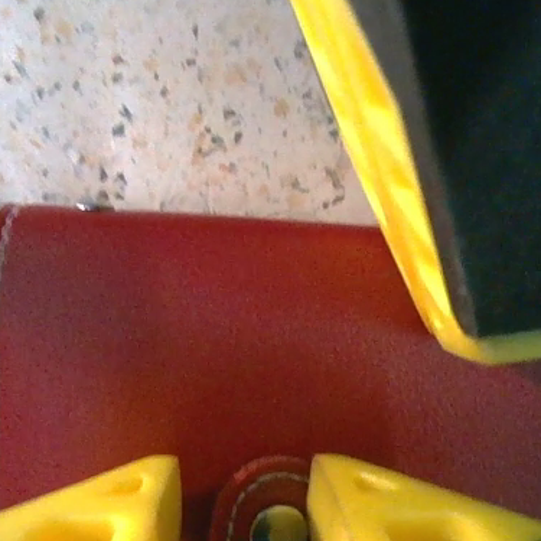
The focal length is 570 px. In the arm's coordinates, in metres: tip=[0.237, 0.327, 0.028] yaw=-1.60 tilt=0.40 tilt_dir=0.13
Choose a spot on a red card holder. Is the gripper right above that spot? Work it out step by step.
Red card holder: pixel (240, 348)
Spot straight below the gripper: (246, 479)
Offset right in the picture ≈ -0.001 m
Offset up in the picture ≈ 0.022 m
Picture right, in the arm's axes = (cos(yaw), sin(yaw)) = (cos(-1.60), sin(-1.60)) = (-0.029, -1.000)
Picture up, in the arm's axes = (-sin(yaw), cos(yaw)) = (1.000, -0.029)
Move = offset right · picture right + offset up · picture up = -0.001 · (-0.029, -1.000) + 0.022 · (1.000, -0.029) = (0.022, 0.000) m
Goal = tip + move = (0.237, 0.327) + (0.022, 0.000) = (0.259, 0.327) m
Distance to move = √(0.022² + 0.000²) = 0.022 m
Lined up (within 0.02 m)? 0.022 ≥ 0.02, so no
